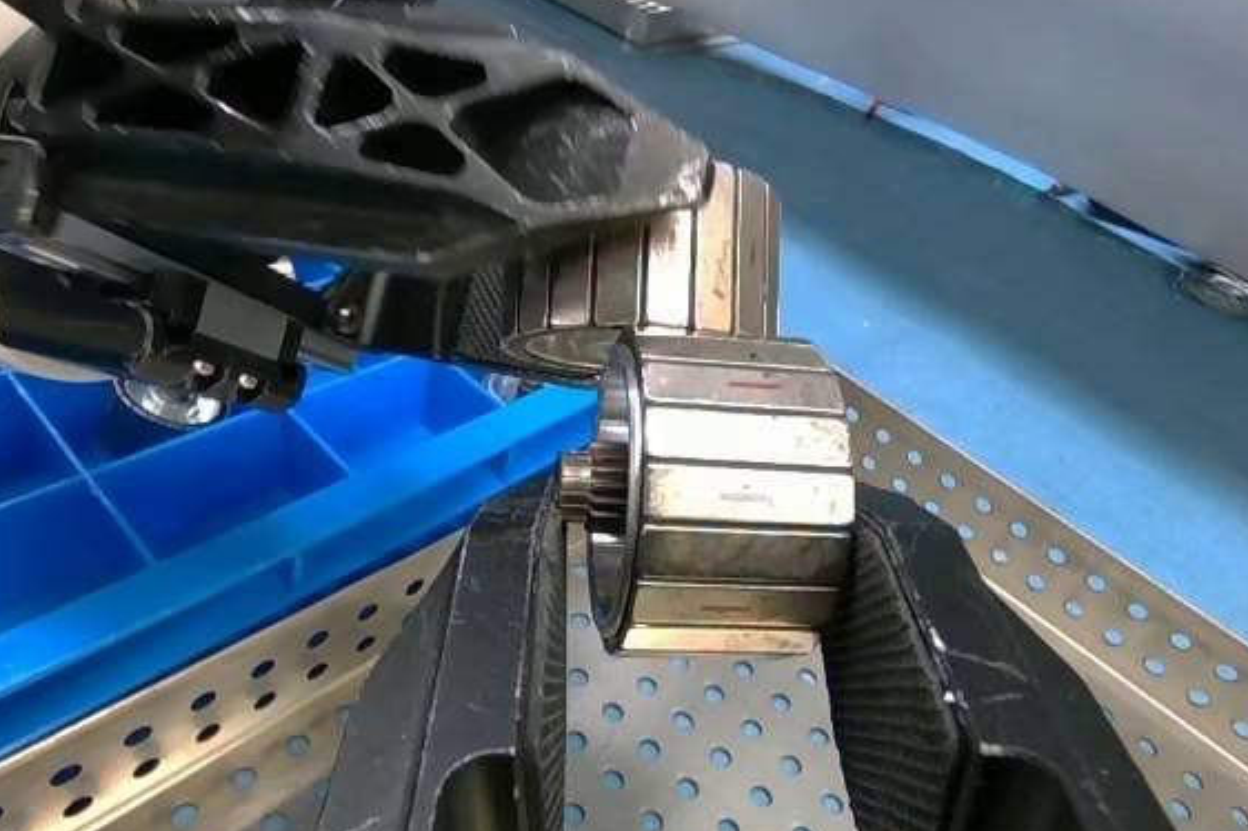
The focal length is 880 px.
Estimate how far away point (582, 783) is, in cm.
23.0
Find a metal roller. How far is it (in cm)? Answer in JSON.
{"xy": [729, 494], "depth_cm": 8.2}
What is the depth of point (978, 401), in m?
0.404
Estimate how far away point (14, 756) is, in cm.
17.2
